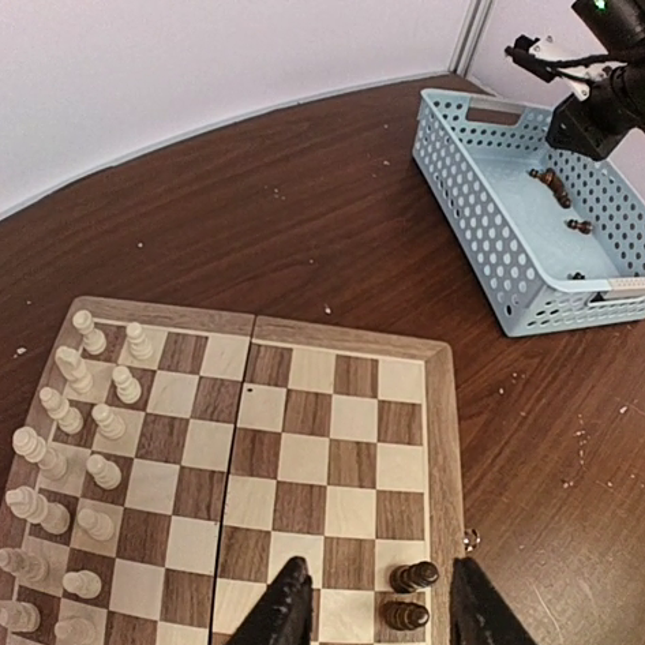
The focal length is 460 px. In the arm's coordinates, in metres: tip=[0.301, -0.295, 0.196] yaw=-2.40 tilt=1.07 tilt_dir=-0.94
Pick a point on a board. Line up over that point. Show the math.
Board: pixel (281, 439)
Where the gripper would land: (325, 609)
Offset right in the picture ≈ -0.031 m
Offset up in the picture ≈ 0.099 m
Picture right, in the arm's axes = (cos(yaw), sin(yaw)) = (cos(-2.40), sin(-2.40)) = (-0.737, -0.675)
Picture up, in the arm's axes = (-sin(yaw), cos(yaw)) = (0.675, -0.737)
Move = offset right * picture right + offset up * picture up = -0.031 * (-0.737, -0.675) + 0.099 * (0.675, -0.737) = (0.090, -0.052) m
Target = tip + move = (0.301, -0.295) + (0.090, -0.052) = (0.391, -0.347) m
Distance to move = sqrt(0.090^2 + (-0.052)^2) = 0.104 m
Lined up before moving (within 0.02 m)? 0.104 >= 0.02, so no
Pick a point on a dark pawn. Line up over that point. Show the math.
Dark pawn: pixel (407, 578)
Where the gripper would land: (325, 609)
Offset right in the picture ≈ 0.039 m
Offset up in the picture ≈ 0.016 m
Picture right, in the arm's axes = (cos(yaw), sin(yaw)) = (cos(-2.40), sin(-2.40)) = (-0.737, -0.675)
Picture up, in the arm's axes = (-sin(yaw), cos(yaw)) = (0.675, -0.737)
Move = offset right * picture right + offset up * picture up = 0.039 * (-0.737, -0.675) + 0.016 * (0.675, -0.737) = (-0.018, -0.038) m
Target = tip + move = (0.301, -0.295) + (-0.018, -0.038) = (0.283, -0.333) m
Distance to move = sqrt((-0.018)^2 + (-0.038)^2) = 0.042 m
Lined up before moving (within 0.02 m)? 0.042 >= 0.02, so no
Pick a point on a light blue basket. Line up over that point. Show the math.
Light blue basket: pixel (506, 217)
Where the gripper would land: (325, 609)
Offset right in the picture ≈ 0.124 m
Offset up in the picture ≈ 0.282 m
Picture right, in the arm's axes = (cos(yaw), sin(yaw)) = (cos(-2.40), sin(-2.40)) = (-0.737, -0.675)
Picture up, in the arm's axes = (-sin(yaw), cos(yaw)) = (0.675, -0.737)
Move = offset right * picture right + offset up * picture up = 0.124 * (-0.737, -0.675) + 0.282 * (0.675, -0.737) = (0.099, -0.292) m
Target = tip + move = (0.301, -0.295) + (0.099, -0.292) = (0.400, -0.587) m
Distance to move = sqrt(0.099^2 + (-0.292)^2) = 0.308 m
Lined up before moving (within 0.02 m)? 0.308 >= 0.02, so no
